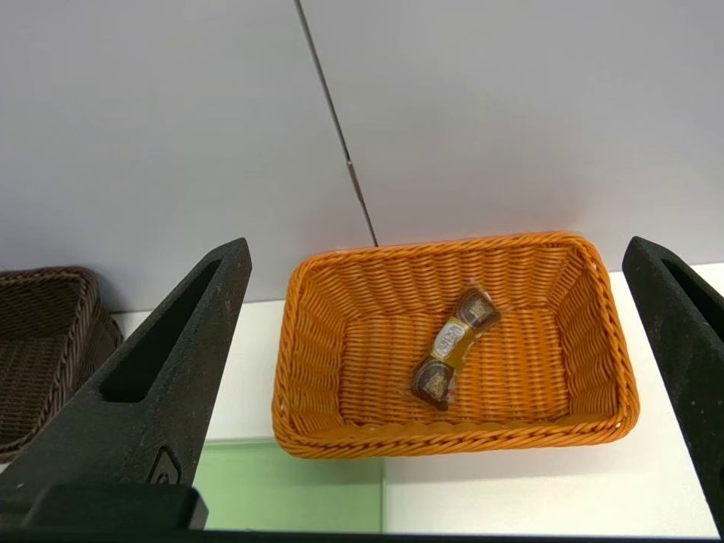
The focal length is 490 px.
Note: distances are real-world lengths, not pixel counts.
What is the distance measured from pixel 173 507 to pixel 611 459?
1.508 ft

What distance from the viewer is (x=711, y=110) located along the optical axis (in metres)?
0.346

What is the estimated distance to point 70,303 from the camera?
0.561 metres

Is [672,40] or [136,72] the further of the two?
[136,72]

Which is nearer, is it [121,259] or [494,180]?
[494,180]

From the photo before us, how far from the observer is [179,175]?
16.53 inches

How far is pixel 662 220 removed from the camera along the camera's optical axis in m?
0.445

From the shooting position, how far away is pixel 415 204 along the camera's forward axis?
43.7cm

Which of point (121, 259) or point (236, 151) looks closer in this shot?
point (236, 151)

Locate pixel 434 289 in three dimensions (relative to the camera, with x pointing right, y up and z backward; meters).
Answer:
(0.075, -0.019, -0.504)

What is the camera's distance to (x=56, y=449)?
0.066 metres

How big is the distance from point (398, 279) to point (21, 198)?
0.350 meters

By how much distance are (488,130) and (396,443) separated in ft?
0.829

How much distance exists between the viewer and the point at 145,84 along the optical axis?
13.71 inches

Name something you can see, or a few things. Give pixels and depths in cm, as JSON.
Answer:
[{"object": "food", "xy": [453, 348], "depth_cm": 45.2}]

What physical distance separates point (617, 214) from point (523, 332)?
0.474 ft

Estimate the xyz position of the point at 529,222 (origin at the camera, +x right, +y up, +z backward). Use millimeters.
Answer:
(158, 46, -453)

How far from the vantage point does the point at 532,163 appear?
39.4cm
